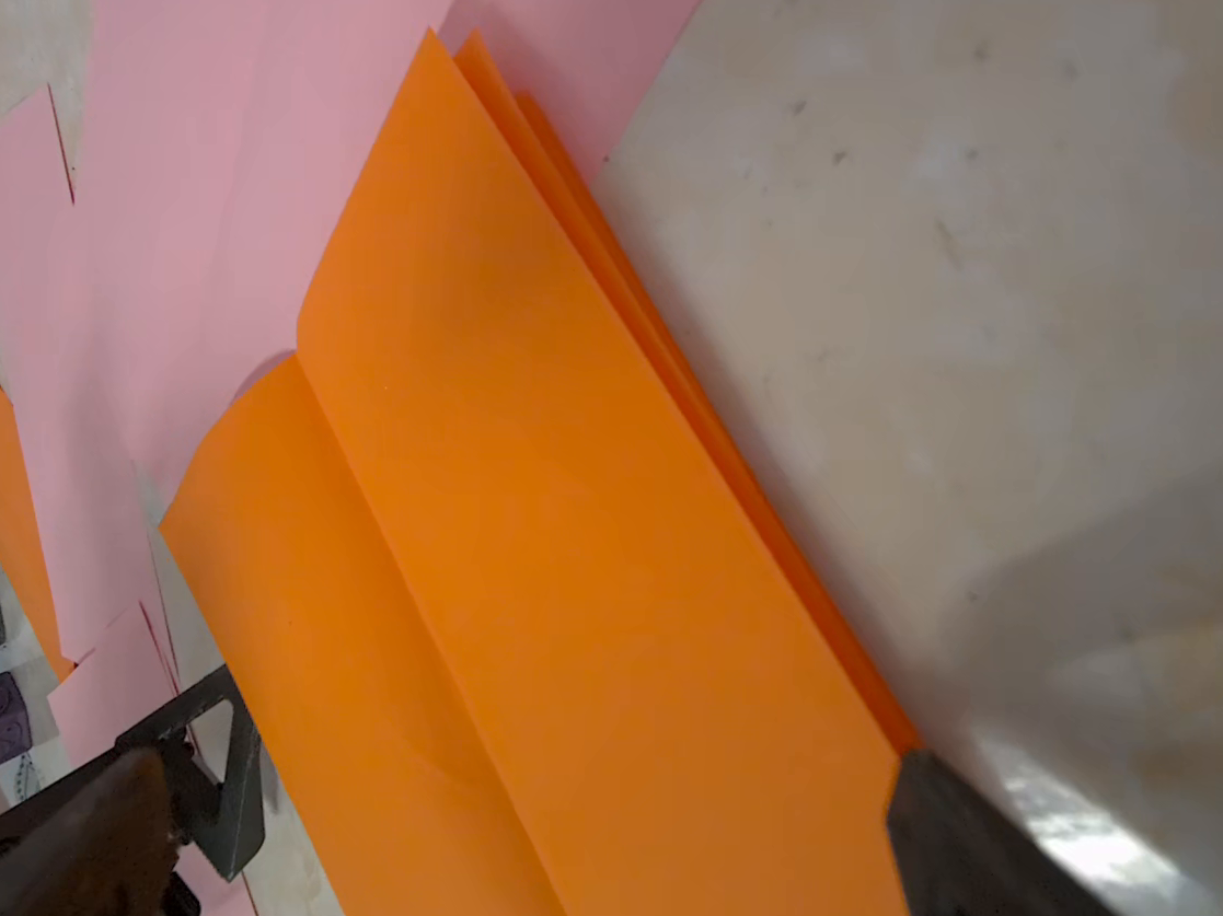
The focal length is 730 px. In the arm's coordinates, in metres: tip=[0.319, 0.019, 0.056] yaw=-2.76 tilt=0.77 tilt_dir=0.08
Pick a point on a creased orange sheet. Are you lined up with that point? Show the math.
Creased orange sheet: at (523, 618)
Spot straight below the gripper: (692, 668)
Offset right in the picture: about -0.038 m
Offset up in the picture: about -0.007 m, after correcting for the viewing angle (in raw pixels, the point is above the landing spot)
Picture right, in the arm's axes = (cos(yaw), sin(yaw)) = (cos(-2.76), sin(-2.76)) = (-0.928, -0.372)
Picture up, in the arm's axes = (-sin(yaw), cos(yaw)) = (0.372, -0.928)
Move = offset right * picture right + offset up * picture up = -0.038 * (-0.928, -0.372) + (-0.007) * (0.372, -0.928) = (0.033, 0.021) m
New position = tip + move = (0.319, 0.019) + (0.033, 0.021) = (0.352, 0.040) m
Length of the move = sqrt(0.033^2 + 0.021^2) = 0.039 m
Lined up (within 0.02 m)? 0.039 >= 0.02, so no
